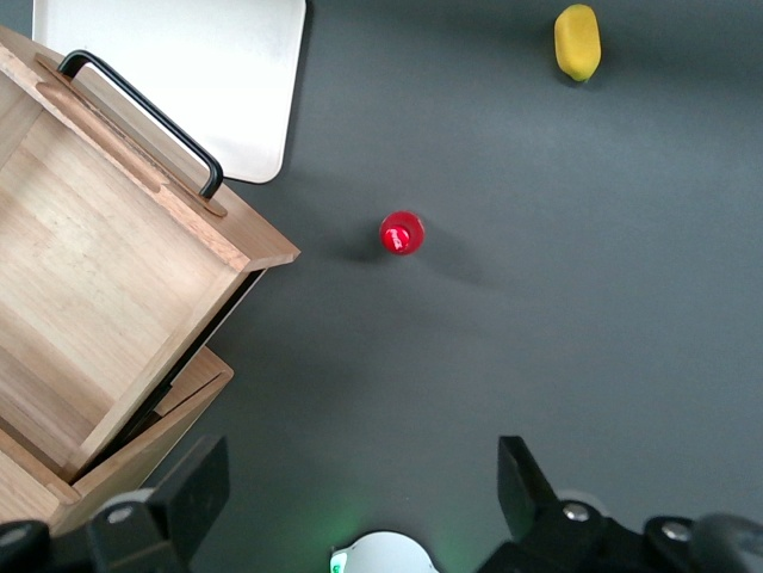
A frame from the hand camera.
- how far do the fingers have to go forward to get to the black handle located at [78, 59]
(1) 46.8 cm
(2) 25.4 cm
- 2
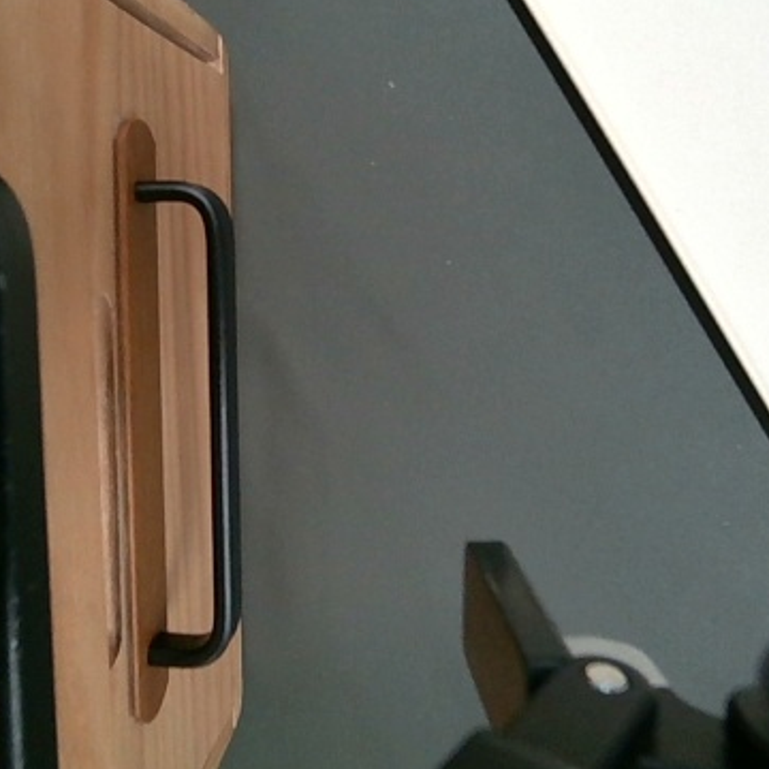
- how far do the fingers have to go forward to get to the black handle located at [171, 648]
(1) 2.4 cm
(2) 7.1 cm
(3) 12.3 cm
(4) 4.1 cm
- 3
